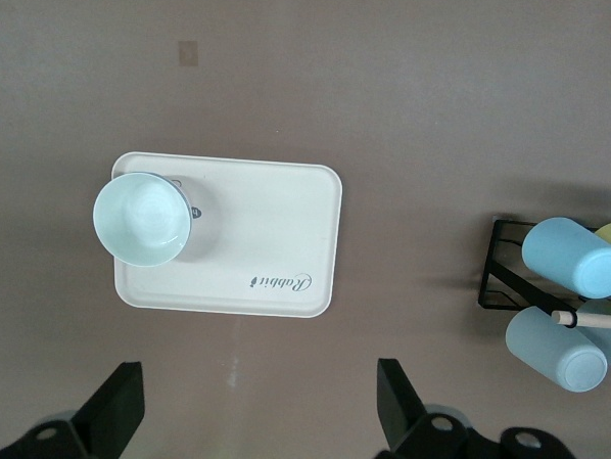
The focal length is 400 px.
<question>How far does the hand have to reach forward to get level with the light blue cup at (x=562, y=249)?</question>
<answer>~26.7 centimetres</answer>
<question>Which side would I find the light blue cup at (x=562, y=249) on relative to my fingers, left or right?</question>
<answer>right</answer>
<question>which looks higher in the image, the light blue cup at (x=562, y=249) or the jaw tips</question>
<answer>the light blue cup at (x=562, y=249)</answer>
